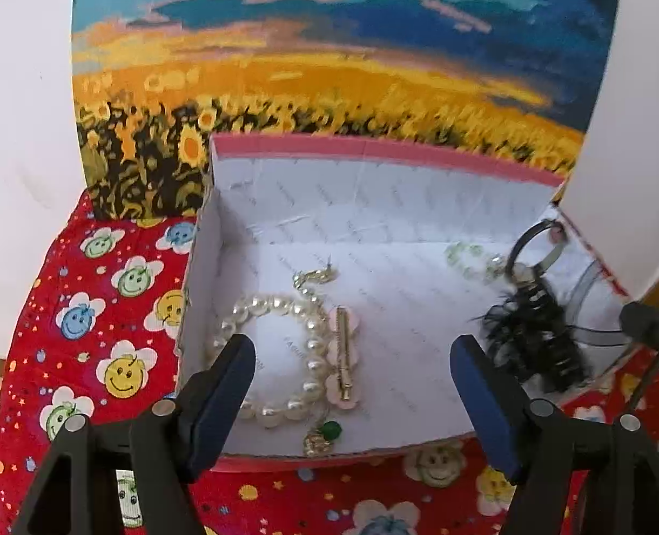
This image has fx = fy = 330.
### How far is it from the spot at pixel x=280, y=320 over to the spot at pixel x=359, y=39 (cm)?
approx. 20.0 cm

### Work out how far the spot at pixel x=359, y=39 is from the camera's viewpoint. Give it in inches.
approx. 7.7 in

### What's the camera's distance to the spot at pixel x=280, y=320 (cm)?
approx. 20.3 cm

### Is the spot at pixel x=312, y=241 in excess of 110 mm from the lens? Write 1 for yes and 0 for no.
1

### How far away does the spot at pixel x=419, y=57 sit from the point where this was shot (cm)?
approx. 20.9 cm

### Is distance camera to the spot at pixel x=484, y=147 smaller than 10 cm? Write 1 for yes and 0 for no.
0

